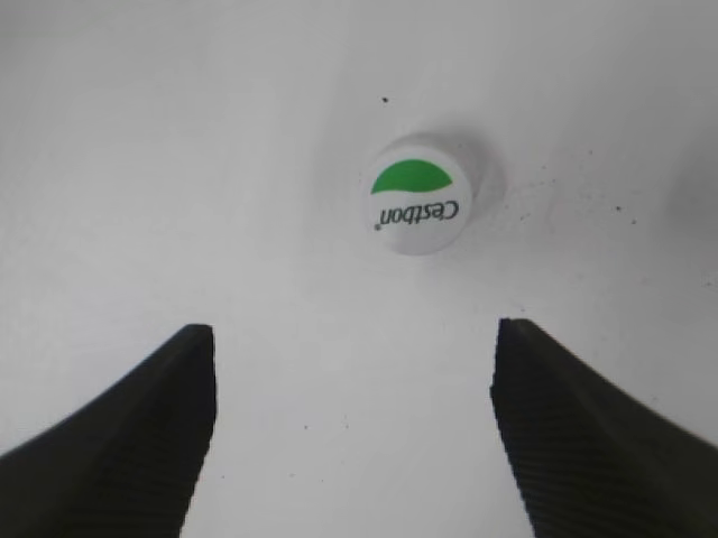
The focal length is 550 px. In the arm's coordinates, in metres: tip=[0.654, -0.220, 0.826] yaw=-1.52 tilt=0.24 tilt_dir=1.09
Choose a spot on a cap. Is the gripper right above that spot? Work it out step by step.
Cap: pixel (417, 196)
Going straight down, the gripper lands at: (385, 286)
Gap right in the image ≈ 0.010 m
Gap up in the image ≈ 0.030 m
Image right, in the arm's axes = (cos(yaw), sin(yaw)) = (cos(-1.52), sin(-1.52)) = (0.051, -0.999)
Image up, in the arm's axes = (-sin(yaw), cos(yaw)) = (0.999, 0.051)
Move = gap right · image right + gap up · image up = 0.010 · (0.051, -0.999) + 0.030 · (0.999, 0.051) = (0.030, -0.008) m
Target = tip + move = (0.654, -0.220) + (0.030, -0.008) = (0.684, -0.228) m
Length of the move = √(0.030² + (-0.008)²) = 0.031 m
Lined up (within 0.02 m)? 0.031 ≥ 0.02, so no
